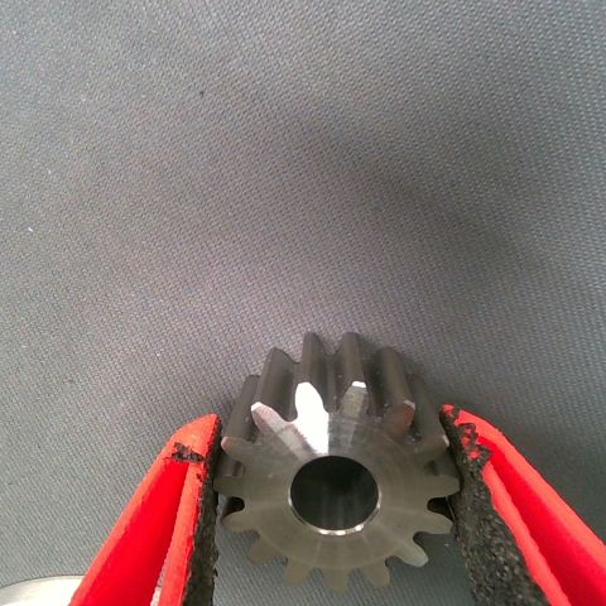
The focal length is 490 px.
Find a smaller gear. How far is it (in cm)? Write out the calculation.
Pixel: (335, 486)
Opposite edges: (222, 441), (457, 481)
Apparent size = sqrt((457 - 222)**2 + (481 - 441)**2) = 238 px
Real size ~ 3.9 cm
Depth = focal length * real size / apparent size = 490 * 3.9 / 238 = 8.0 cm
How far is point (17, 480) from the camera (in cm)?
11.6
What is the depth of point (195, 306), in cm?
10.0
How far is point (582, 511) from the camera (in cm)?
10.4
